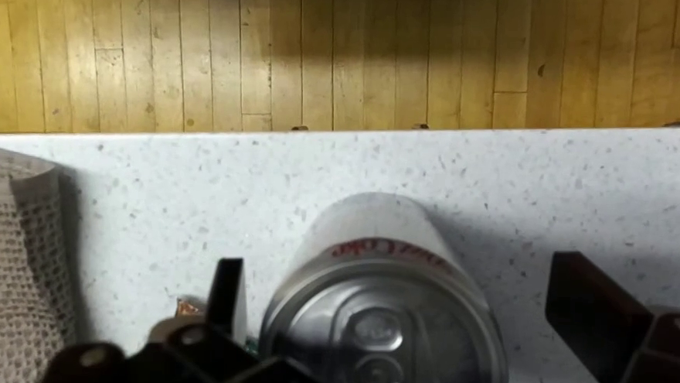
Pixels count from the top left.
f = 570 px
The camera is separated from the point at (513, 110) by 42 in.
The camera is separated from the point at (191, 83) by 45 in.
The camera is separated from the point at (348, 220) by 7 in.
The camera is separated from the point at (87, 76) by 46 in.
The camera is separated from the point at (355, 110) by 44 in.
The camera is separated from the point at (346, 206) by 8 in.
